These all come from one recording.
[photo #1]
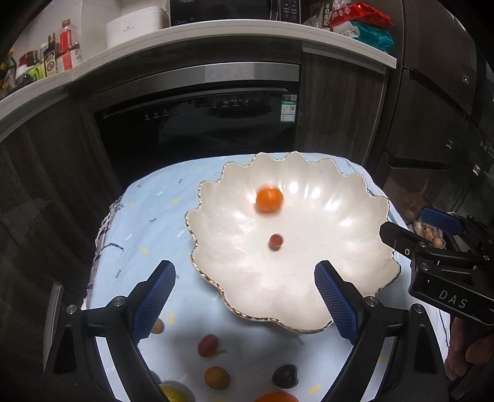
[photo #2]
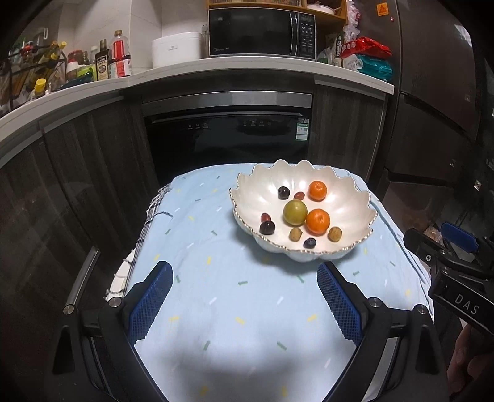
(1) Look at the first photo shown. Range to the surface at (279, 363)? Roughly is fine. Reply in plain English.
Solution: It's roughly 156 millimeters from the lens.
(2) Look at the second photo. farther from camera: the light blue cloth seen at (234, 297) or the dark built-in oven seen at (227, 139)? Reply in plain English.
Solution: That would be the dark built-in oven.
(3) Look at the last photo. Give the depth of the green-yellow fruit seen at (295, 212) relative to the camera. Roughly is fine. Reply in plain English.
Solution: Looks like 339 millimeters.
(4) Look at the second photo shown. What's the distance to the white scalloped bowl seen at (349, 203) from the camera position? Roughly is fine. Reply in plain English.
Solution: 370 millimeters.
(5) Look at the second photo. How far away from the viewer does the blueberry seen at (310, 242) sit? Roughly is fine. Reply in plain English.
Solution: That's 307 millimeters.
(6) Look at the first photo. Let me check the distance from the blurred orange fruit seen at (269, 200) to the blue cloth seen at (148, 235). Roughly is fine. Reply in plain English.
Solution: About 200 millimeters.
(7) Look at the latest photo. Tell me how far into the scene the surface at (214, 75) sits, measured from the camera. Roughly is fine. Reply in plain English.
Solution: 474 millimeters.
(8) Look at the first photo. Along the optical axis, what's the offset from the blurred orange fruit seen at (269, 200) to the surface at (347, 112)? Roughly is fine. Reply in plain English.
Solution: by 185 millimeters
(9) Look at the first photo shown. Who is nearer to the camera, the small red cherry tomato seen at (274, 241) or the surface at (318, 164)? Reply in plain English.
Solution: The small red cherry tomato seen at (274, 241).
